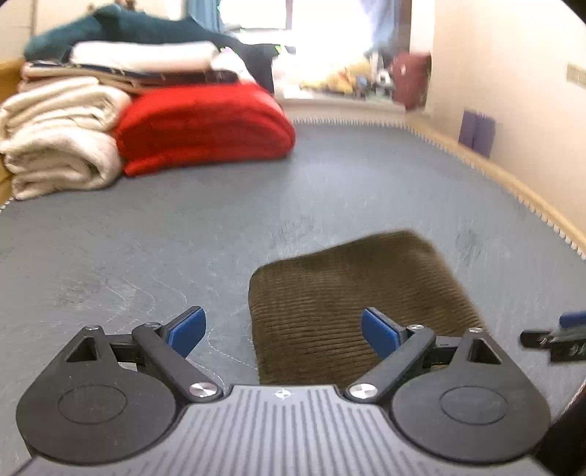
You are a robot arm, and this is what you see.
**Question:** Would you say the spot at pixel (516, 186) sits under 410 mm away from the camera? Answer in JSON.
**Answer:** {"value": false}

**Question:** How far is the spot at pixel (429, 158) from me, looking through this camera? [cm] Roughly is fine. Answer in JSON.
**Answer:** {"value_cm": 100}

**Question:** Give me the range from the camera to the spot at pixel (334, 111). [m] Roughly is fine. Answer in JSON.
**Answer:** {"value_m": 1.40}

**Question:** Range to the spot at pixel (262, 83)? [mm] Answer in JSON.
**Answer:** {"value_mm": 956}

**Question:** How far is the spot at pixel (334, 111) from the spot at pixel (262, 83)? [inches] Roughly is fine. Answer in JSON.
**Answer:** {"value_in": 23}

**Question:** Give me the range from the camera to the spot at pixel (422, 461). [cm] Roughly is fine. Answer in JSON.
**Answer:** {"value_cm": 3}

